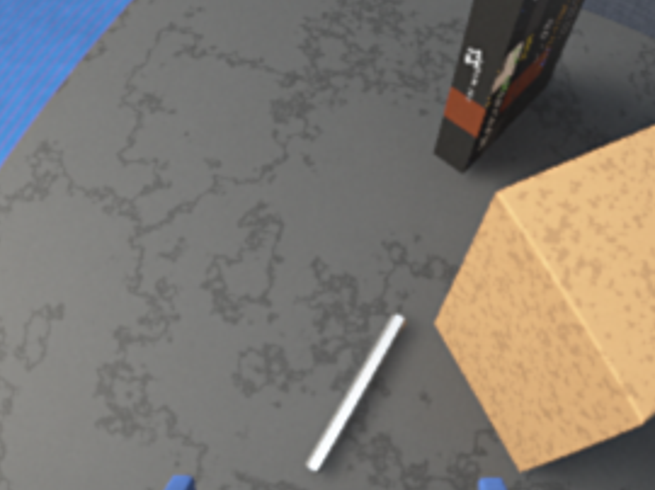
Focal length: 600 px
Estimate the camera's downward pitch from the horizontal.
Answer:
63 deg
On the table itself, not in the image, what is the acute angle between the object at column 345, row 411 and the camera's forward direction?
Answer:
30 deg
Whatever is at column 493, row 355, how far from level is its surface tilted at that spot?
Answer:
90 deg
